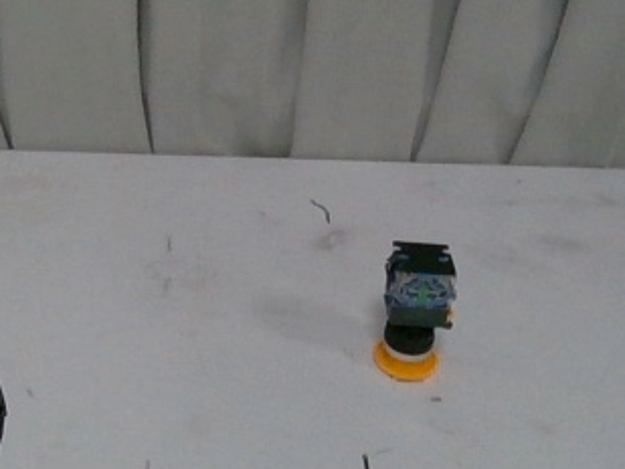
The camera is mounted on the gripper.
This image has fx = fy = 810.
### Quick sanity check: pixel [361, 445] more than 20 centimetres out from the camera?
Yes

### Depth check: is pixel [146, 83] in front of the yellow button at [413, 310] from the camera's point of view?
No

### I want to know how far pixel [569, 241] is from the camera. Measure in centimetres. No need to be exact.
63 centimetres

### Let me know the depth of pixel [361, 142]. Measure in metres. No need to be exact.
0.68 metres

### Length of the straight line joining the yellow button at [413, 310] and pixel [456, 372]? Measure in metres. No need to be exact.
0.06 metres

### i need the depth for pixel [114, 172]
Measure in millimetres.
653 millimetres

